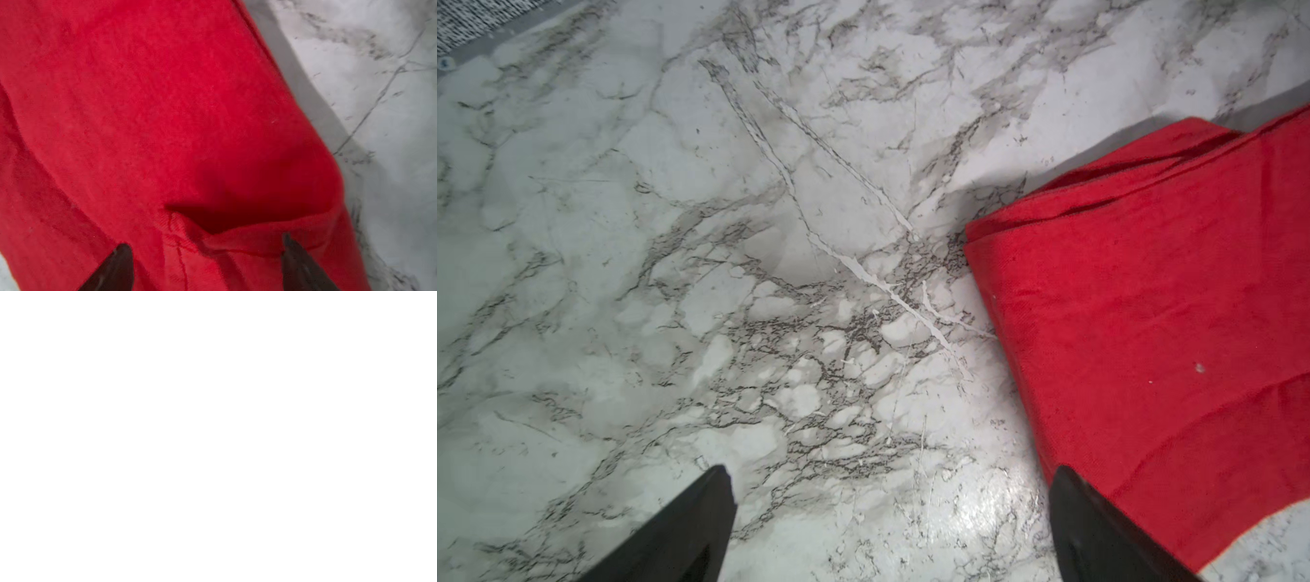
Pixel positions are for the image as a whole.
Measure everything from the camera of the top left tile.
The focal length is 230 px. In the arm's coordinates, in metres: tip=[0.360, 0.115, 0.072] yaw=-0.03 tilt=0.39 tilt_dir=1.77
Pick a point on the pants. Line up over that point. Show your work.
Pants: at (135, 90)
Going straight down, the gripper lands at: (213, 215)
Gap right in the picture ≈ -0.046 m
Gap up in the picture ≈ 0.068 m
Picture right, in the arm's axes = (cos(yaw), sin(yaw)) = (cos(-0.03), sin(-0.03)) = (1.000, -0.030)
Picture up, in the arm's axes = (-sin(yaw), cos(yaw)) = (0.030, 1.000)
Move = gap right · picture right + gap up · picture up = -0.046 · (1.000, -0.030) + 0.068 · (0.030, 1.000) = (-0.044, 0.069) m
Goal = tip + move = (0.360, 0.115) + (-0.044, 0.069) = (0.316, 0.184) m
Distance to move = √((-0.044)² + 0.069²) = 0.082 m
Lined up to begin with (within 0.02 m)? 0.082 ≥ 0.02, so no
